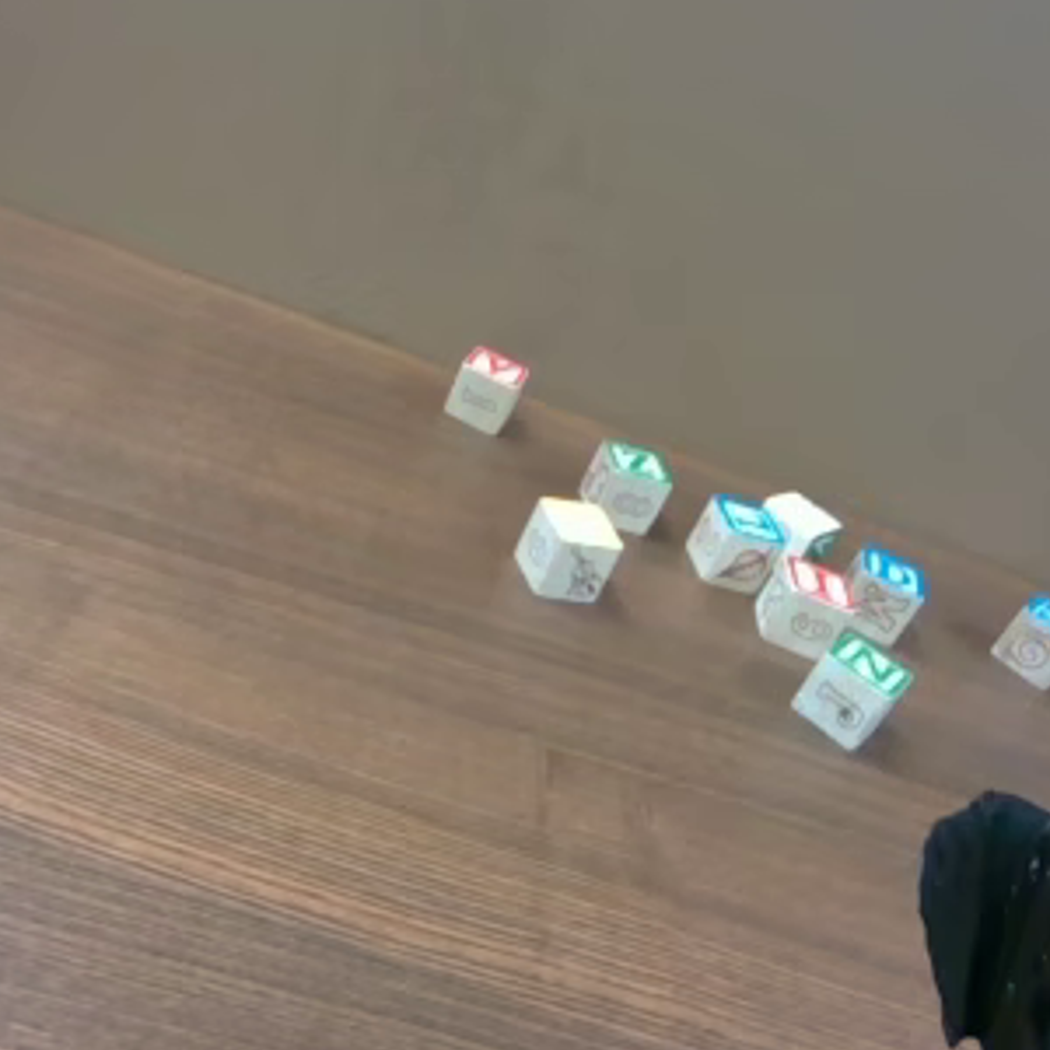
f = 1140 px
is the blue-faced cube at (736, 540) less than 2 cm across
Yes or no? no
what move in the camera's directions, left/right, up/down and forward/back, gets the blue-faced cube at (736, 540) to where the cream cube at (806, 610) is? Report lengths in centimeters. right 2.3, down 2.8, back 2.6
